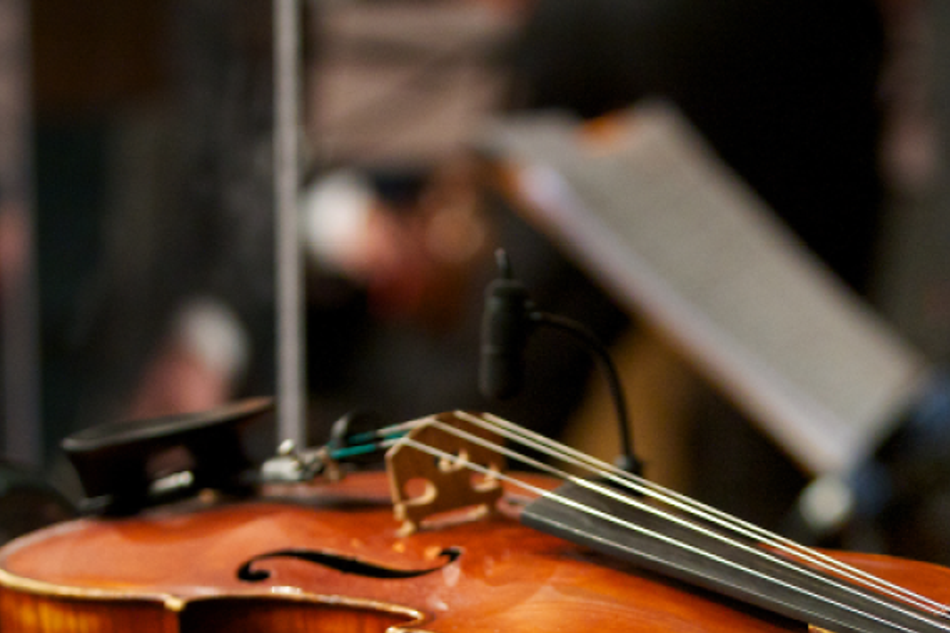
Question: How long is the sheet music @ column 713, row 274, measured along its longest visible side?
A. 7.3cm B. 13.4cm C. 4.0cm D. 24.4cm
Answer: D

Question: I'm curious how wide the black clip-on microphone @ column 513, row 336 is.
A. 1.0cm B. 2.1cm C. 0.5cm D. 4.1cm
Answer: D

Question: Would a ruler show the violin bridge @ column 443, row 473 as wider than 8cm?
A. Yes B. No
Answer: B

Question: Which one is closer to the lens, the sheet music @ column 713, row 274 or the violin bridge @ column 443, row 473, in this image?
A. the sheet music B. the violin bridge
Answer: B

